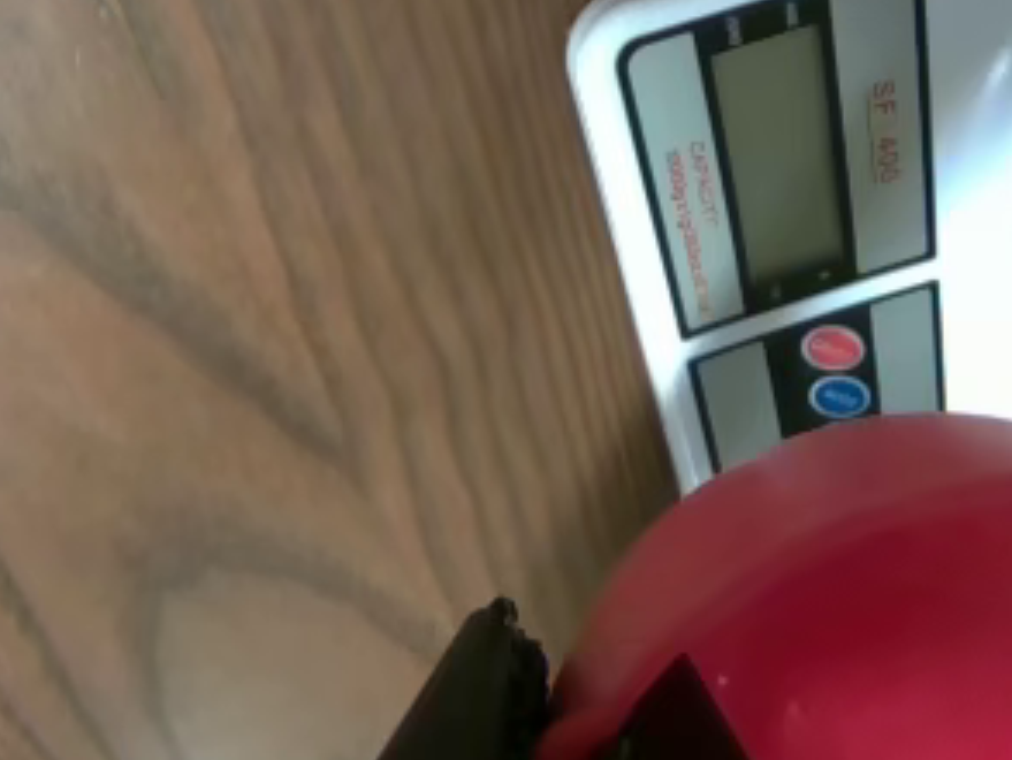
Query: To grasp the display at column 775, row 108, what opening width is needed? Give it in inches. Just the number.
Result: 0.8
